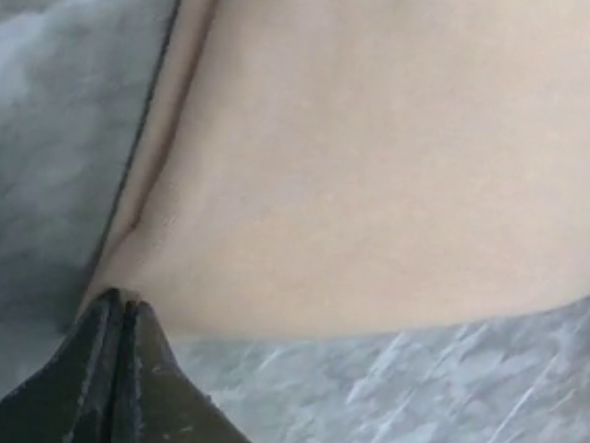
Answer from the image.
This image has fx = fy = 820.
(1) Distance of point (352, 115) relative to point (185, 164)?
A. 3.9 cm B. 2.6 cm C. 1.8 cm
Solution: A
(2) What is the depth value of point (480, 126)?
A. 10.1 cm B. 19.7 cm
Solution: B
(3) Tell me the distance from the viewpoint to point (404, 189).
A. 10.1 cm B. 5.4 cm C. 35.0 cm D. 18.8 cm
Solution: D
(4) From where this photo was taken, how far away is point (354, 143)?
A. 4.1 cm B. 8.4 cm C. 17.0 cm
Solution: C
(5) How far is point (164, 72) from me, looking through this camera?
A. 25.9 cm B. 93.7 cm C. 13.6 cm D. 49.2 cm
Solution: C
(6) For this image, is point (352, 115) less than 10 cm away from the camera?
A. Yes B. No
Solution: B
